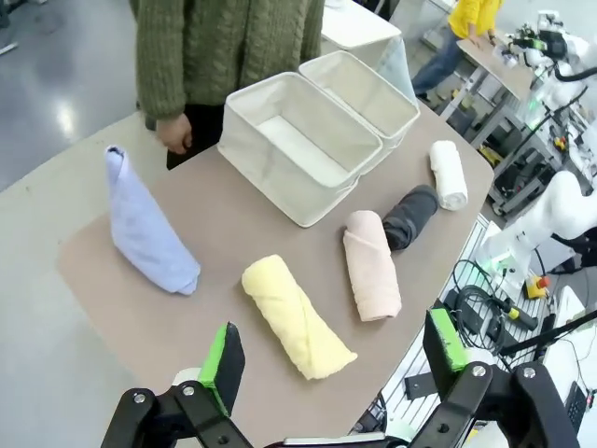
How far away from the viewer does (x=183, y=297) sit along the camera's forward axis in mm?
563

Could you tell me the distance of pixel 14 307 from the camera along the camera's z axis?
109.5 cm

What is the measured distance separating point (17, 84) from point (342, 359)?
250.3 centimetres

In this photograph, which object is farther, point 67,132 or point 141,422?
point 67,132

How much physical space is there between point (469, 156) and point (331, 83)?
603 millimetres

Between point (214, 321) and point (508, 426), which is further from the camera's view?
point (214, 321)

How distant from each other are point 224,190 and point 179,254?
227 millimetres

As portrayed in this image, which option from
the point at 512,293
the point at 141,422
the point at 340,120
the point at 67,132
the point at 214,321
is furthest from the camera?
the point at 67,132

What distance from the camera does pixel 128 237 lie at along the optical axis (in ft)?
1.603

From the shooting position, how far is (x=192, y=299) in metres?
0.568

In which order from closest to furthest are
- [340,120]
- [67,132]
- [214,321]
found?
1. [214,321]
2. [340,120]
3. [67,132]

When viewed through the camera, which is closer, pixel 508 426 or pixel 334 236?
pixel 508 426

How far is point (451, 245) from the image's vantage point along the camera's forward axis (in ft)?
3.024

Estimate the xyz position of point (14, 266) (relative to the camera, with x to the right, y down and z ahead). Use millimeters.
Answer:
(-1237, 157, 1148)

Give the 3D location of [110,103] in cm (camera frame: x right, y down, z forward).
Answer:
(-116.9, -82.9, 186.9)

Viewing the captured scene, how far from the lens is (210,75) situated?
0.699 meters

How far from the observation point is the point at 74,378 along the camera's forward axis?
3.625 ft

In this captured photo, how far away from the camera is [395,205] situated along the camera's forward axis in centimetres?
87.9

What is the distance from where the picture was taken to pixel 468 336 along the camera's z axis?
94.4 centimetres

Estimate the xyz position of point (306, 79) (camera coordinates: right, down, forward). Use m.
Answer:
(0.036, -0.358, 0.746)

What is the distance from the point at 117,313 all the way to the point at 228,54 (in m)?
0.572

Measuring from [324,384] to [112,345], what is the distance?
1.254 feet

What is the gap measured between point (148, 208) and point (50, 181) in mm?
1432
